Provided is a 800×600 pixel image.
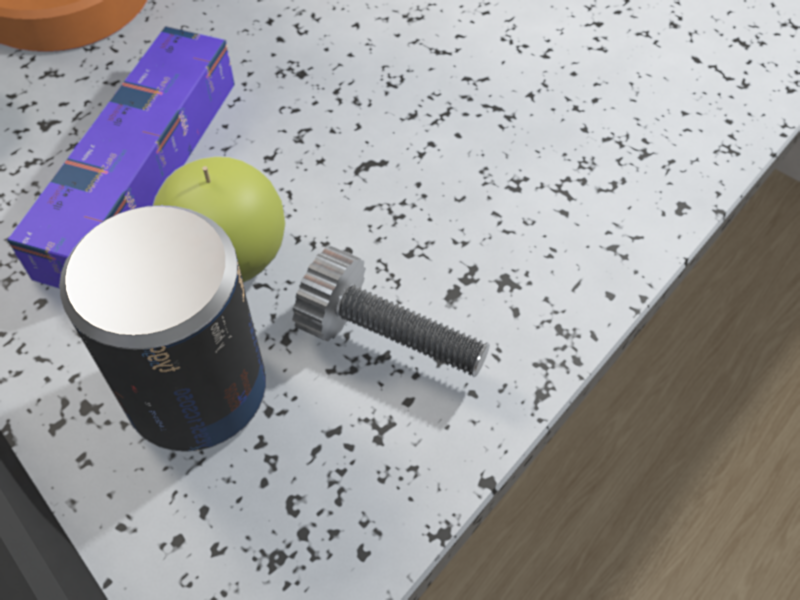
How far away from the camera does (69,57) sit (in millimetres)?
595

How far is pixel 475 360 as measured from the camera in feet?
1.409

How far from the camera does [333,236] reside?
50.9 centimetres

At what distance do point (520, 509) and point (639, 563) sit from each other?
172mm

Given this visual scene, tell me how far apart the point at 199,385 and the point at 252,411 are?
59 mm

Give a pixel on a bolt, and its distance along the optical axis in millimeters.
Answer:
(345, 299), 445 millimeters

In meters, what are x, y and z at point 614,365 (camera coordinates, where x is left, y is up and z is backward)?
(-0.332, -0.102, -1.327)

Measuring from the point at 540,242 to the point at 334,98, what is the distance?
0.175m

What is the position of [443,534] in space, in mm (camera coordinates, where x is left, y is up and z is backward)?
(-21, -112, -409)

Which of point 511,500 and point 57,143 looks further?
point 511,500

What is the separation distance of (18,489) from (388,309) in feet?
0.627

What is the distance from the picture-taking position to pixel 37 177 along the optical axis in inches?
20.99

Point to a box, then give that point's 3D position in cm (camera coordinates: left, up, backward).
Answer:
(128, 148), at (15.7, 8.7, -49.4)

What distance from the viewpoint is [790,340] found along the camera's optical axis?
1355 mm

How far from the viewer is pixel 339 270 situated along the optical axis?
17.23 inches

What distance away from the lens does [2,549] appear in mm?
401

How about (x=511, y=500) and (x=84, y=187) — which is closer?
(x=84, y=187)

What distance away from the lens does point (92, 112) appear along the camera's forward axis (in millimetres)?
565

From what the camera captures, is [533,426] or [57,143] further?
[57,143]
